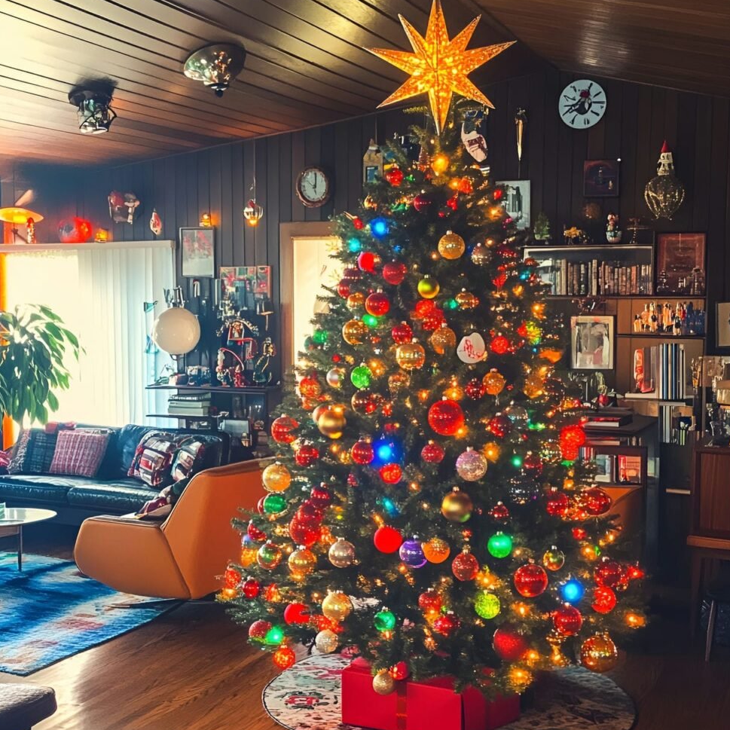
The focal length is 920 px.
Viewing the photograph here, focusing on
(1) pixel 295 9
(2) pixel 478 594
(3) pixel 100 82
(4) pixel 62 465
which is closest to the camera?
(2) pixel 478 594

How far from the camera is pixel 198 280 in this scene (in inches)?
283

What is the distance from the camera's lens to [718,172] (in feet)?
18.4

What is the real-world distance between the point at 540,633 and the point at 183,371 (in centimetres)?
464

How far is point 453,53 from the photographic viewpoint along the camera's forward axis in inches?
137

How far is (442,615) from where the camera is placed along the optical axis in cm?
310

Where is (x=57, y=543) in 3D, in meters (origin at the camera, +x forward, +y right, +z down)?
(6.13, -2.05, 1.19)

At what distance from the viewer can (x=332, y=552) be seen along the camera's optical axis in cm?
317

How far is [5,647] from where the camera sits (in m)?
4.12

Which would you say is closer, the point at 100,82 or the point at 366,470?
the point at 366,470

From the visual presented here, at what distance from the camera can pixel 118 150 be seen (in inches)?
270

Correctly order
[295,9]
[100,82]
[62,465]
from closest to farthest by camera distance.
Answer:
[295,9] < [100,82] < [62,465]

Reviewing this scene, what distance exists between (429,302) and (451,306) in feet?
0.27

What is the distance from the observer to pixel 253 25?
14.5ft

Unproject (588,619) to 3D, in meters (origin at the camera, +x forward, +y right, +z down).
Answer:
(3.27, 0.79, 0.90)

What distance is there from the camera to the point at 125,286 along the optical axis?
7473 mm

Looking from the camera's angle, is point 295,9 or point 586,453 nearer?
point 295,9

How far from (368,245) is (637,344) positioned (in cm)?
305

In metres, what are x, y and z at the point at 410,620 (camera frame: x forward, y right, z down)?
(3.24, 0.16, 0.90)

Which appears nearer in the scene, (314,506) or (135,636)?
(314,506)

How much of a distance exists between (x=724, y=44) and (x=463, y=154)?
5.10 ft

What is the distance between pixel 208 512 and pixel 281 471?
110cm

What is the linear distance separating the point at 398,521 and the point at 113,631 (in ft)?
6.14
